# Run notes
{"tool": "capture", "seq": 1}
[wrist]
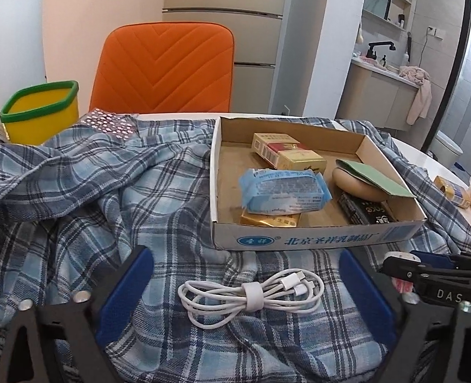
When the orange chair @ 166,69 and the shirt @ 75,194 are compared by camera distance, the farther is the orange chair.
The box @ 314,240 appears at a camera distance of 197 millimeters.
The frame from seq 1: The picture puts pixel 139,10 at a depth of 990 millimeters.
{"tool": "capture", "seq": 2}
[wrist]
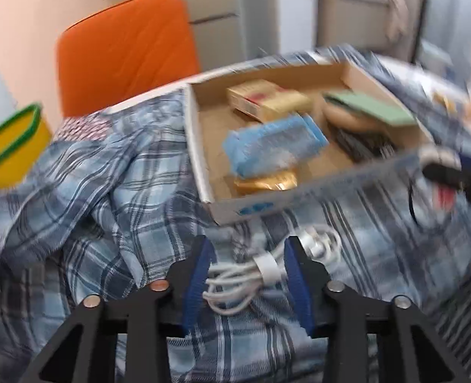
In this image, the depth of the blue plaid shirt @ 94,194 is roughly 197 millimeters.
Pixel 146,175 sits 245 millimeters from the camera.
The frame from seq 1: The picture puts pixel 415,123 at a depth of 1499 millimeters.
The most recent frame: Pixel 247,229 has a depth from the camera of 183 millimeters.
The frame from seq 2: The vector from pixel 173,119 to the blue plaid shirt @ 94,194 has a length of 149 millimeters.
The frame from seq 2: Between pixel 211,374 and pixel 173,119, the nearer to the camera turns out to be pixel 211,374.
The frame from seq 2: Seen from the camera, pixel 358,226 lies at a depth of 177 millimeters.
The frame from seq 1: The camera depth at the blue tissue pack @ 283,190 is 204 millimeters.
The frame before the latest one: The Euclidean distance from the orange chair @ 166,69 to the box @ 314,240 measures 449 millimeters.
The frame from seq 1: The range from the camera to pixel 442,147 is 1534 millimeters.
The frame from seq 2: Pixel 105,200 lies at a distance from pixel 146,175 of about 57 millimeters.
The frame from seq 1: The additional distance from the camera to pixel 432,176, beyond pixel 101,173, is 144 millimeters.
